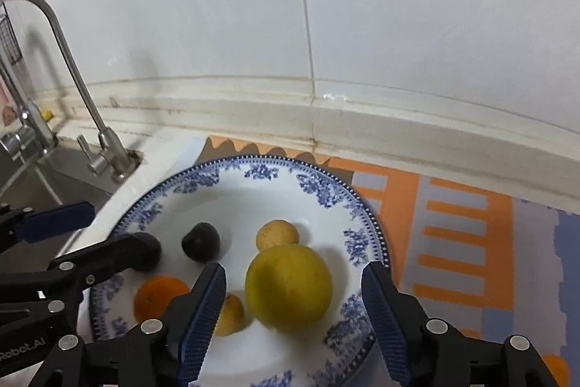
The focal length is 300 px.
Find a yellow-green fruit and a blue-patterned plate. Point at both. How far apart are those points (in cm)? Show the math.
Yellow-green fruit: pixel (287, 279), depth ≈ 14.5 cm
Blue-patterned plate: pixel (260, 376), depth ≈ 14.3 cm
Gap across the image ≈ 6.1 cm
Depth gap = 14.5 − 14.3 = 0.2 cm
Straight-line distance = √(gap across the image² + depth gap²) = √(6.1² + 0.2²) = 6.1 cm
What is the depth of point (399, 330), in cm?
7.5
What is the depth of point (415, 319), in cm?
7.9
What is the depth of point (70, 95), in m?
0.427
